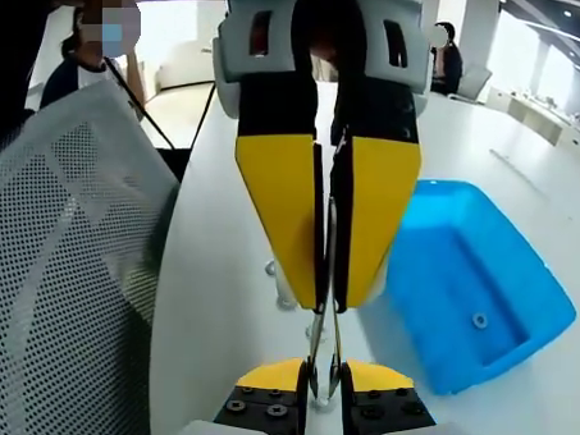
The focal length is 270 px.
1. Camera distance of the spot at 501,177 in cm? Reply in plain English.
I'd estimate 35.2 centimetres.
2. Who's closer to the camera, the spot at 515,160 or the spot at 526,55? Reply in plain English.
The nearer one is the spot at 515,160.
3. What's the camera's distance to the spot at 164,232 in cm? Reply in plain English.
Its depth is about 26.3 centimetres.
4. Given the spot at 371,242 and the spot at 475,86, return the one closer to the camera. Reply in plain English.
The spot at 371,242, it seems.
5. camera to the spot at 219,232 distance pls
Use cm. Reply in plain English.
Looks like 24.0 centimetres.
6. what's the real distance the spot at 164,232 to the spot at 371,242
Use cm. Reply in plain English.
Around 24.9 centimetres, point to point.
